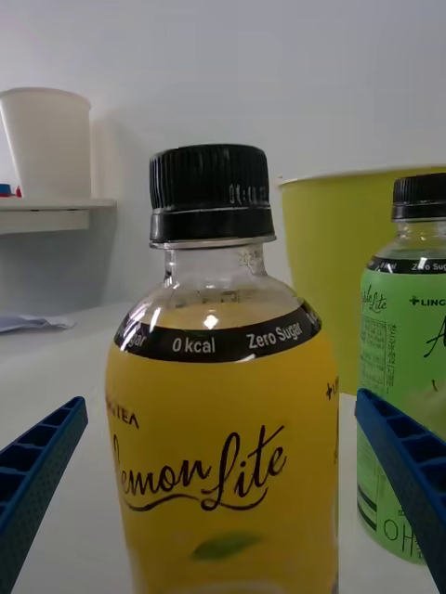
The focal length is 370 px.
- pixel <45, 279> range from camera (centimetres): 119
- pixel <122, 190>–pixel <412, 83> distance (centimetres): 67
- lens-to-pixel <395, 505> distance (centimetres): 20
